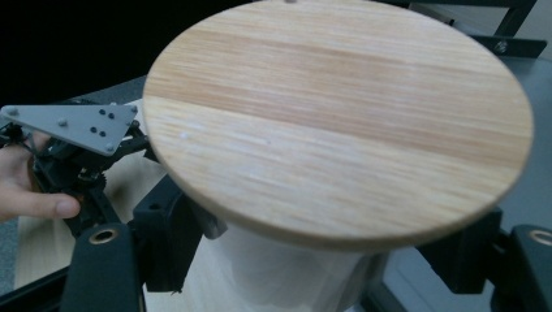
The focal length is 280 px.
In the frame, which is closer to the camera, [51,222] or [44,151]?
[44,151]

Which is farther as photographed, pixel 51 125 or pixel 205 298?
pixel 205 298

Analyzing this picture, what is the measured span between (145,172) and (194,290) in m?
0.155

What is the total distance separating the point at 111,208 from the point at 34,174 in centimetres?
6.4

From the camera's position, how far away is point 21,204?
0.696 ft

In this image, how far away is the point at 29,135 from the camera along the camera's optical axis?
0.230 metres

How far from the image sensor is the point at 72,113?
201 mm

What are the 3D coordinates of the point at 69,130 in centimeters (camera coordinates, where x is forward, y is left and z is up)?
(19.4, 14.2, 1.7)

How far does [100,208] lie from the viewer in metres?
0.236

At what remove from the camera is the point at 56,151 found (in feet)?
0.703

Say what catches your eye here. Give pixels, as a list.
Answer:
- lid (339, 124)
- glass (287, 273)

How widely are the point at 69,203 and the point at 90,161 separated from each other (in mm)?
35

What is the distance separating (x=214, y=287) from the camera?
24.7 cm

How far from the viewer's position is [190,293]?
0.245 metres

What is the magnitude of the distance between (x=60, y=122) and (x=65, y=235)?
0.155 metres

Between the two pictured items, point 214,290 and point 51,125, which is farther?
point 214,290

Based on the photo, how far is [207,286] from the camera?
0.248m

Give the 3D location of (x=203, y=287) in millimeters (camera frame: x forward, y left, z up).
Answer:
(248, 63, -116)
